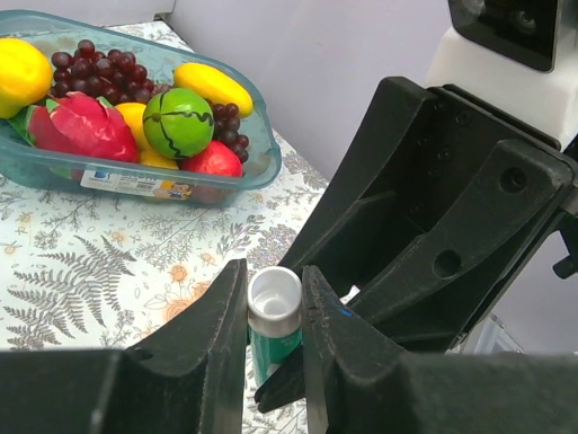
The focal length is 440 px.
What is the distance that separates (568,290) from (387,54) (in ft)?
1.45

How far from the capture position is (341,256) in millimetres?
182

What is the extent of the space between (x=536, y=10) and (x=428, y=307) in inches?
4.24

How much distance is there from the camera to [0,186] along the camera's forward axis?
469mm

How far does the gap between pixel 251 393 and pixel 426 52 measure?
50.7 cm

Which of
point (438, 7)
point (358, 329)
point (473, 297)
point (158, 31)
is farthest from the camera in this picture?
point (158, 31)

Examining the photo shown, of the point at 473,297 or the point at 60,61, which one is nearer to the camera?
the point at 473,297

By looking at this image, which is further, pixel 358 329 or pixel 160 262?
pixel 160 262

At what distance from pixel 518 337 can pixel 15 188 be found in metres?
0.76

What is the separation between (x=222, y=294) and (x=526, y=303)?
2.368 feet

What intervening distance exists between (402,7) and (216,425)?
0.67 metres

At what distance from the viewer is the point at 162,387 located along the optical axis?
40 mm

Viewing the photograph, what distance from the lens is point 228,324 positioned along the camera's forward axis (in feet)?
0.30

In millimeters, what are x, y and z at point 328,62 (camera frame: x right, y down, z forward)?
(63, -248, 714)

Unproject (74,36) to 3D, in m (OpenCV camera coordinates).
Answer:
(-0.278, -0.234, 0.564)

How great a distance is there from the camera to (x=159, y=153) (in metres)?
0.52

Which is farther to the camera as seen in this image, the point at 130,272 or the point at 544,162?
the point at 130,272

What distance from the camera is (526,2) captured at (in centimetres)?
12.8

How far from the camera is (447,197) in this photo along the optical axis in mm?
170

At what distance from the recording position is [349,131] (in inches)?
29.10

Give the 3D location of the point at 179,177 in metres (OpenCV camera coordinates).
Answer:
(-0.121, -0.043, 0.487)

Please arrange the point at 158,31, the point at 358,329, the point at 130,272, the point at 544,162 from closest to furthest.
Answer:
the point at 358,329, the point at 544,162, the point at 130,272, the point at 158,31

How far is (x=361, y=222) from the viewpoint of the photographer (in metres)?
0.17
